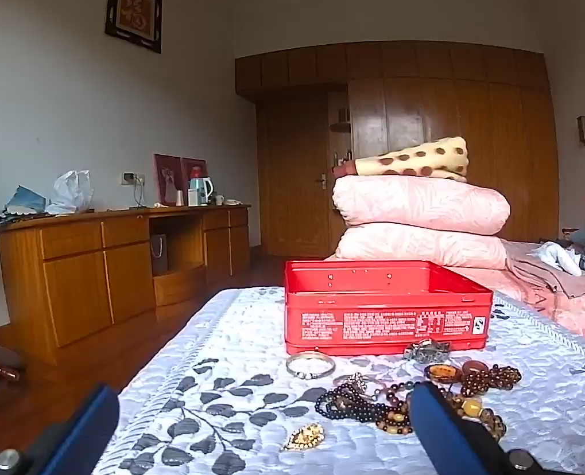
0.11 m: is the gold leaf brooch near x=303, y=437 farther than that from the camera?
Yes.

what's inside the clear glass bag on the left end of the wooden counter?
that bag looks like thin white plastic, not glass, and i can't make out what's in it.

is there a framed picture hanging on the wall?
yes, there's one up high on the left wall.

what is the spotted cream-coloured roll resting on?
it's on top of the stacked pink bedding.

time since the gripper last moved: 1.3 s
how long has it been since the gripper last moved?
1.3 s

